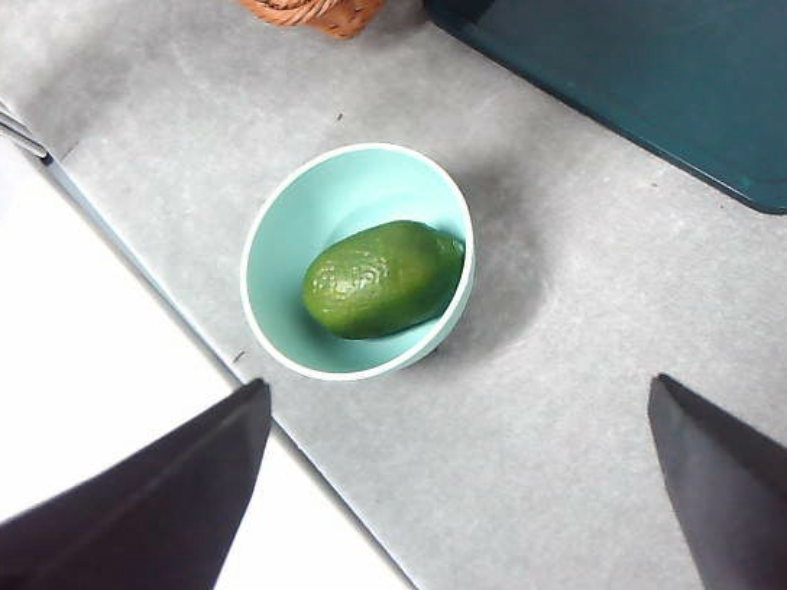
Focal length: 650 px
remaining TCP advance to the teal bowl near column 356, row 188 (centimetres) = 23.8
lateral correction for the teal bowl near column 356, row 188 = left
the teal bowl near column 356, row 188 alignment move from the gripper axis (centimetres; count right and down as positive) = [-5.7, 3.0]
